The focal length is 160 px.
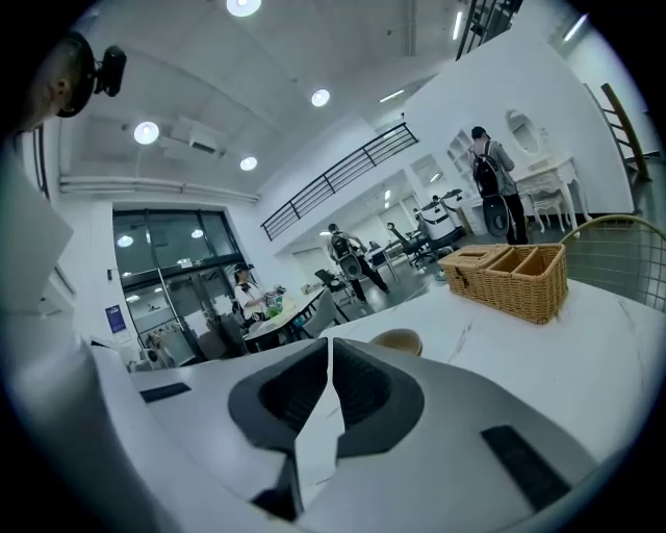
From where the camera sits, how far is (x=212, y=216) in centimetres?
447.8

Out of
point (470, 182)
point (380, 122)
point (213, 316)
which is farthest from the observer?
point (380, 122)

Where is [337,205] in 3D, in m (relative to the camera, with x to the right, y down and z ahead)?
(0.154, -1.810, 4.741)

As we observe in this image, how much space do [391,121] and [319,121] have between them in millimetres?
3016

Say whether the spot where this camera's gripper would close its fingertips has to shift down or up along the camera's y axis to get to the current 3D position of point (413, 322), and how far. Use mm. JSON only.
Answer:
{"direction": "down", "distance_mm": 107}

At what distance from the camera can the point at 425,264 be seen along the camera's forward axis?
9.957ft

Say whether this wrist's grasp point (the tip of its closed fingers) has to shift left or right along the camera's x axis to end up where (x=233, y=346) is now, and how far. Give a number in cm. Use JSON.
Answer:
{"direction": "left", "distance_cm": 250.8}

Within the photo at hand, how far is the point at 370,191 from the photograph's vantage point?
4.536 metres

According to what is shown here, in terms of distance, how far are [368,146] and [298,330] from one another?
543.4cm

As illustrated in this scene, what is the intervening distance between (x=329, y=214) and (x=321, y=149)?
7.902 ft

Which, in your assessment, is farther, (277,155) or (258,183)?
(258,183)

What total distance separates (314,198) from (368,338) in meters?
5.245

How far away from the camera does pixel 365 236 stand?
795.1cm

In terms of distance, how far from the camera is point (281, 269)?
19.324ft

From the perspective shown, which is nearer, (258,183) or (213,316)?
(213,316)

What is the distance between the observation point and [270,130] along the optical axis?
13.505 ft

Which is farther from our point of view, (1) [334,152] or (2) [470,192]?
(1) [334,152]

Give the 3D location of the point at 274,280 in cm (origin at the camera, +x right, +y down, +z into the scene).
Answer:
(-206.0, 60.6, 531.4)

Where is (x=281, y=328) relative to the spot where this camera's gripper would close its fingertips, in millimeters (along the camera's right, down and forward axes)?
(-425, 496, 1127)

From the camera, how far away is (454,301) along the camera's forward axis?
362 mm

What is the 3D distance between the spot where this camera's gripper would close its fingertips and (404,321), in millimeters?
391

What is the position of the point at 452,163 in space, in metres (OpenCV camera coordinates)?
(2.738, -2.282, 2.726)

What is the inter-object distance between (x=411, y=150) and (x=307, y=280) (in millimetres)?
6169

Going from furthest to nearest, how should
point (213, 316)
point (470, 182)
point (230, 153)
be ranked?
point (230, 153) → point (213, 316) → point (470, 182)

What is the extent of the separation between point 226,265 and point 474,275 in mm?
5232

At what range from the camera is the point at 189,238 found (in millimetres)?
3521

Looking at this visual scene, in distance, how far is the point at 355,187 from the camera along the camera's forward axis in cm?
447.0
